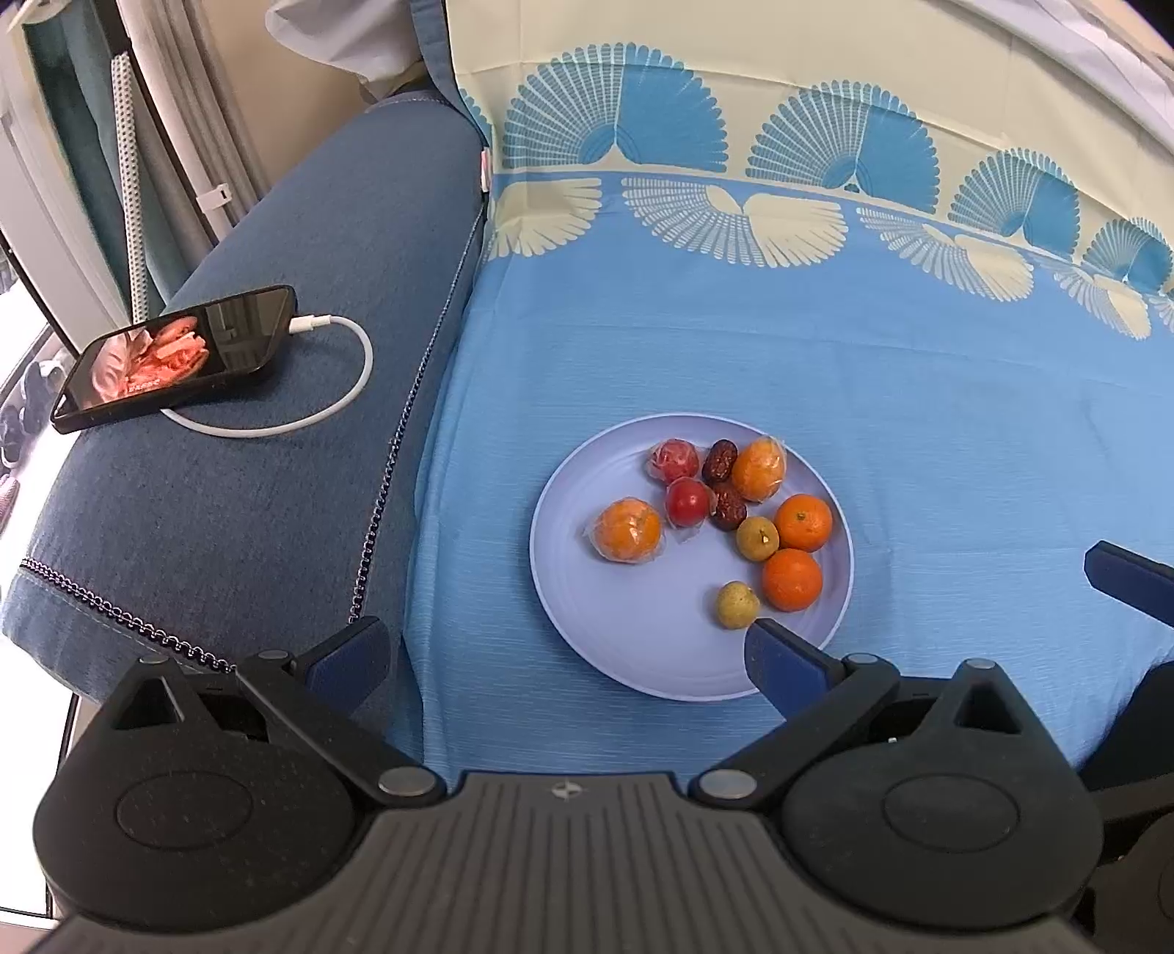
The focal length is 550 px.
1. From the camera's view, can you rule out the wrapped orange near x=625, y=530 being to the left of the phone?
yes
2. Suppose the phone and the wrapped orange near x=625, y=530 swapped positions. From the camera's view, which side of the wrapped orange near x=625, y=530 would the phone sit on, left or right?
right
